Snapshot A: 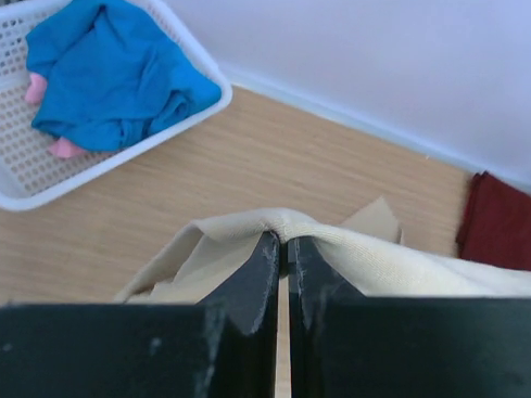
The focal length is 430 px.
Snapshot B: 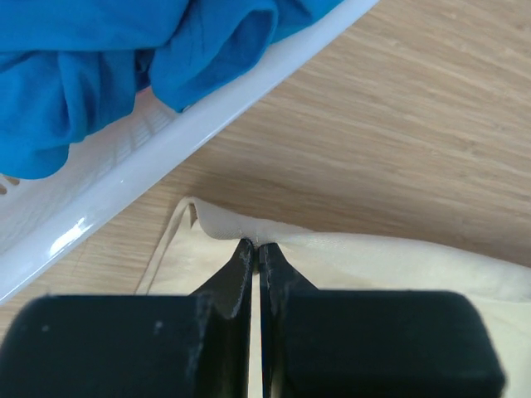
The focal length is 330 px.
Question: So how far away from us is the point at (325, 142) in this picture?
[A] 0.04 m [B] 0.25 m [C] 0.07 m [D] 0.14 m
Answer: [B] 0.25 m

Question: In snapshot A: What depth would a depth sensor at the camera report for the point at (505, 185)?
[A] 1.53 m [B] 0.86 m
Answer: [B] 0.86 m

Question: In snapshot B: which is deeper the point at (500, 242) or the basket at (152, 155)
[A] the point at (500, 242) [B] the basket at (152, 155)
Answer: [A] the point at (500, 242)

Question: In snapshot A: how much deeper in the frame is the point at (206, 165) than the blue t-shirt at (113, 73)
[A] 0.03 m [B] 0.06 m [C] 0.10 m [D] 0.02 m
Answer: [C] 0.10 m

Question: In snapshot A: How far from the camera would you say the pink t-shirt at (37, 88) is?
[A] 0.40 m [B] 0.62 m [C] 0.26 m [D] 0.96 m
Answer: [B] 0.62 m

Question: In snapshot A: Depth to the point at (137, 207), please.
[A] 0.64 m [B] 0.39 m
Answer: [A] 0.64 m

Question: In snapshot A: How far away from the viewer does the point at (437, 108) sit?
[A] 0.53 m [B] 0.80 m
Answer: [B] 0.80 m

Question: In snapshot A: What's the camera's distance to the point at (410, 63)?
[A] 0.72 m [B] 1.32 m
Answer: [A] 0.72 m

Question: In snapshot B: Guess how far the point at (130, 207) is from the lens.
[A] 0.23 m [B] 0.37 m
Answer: [A] 0.23 m

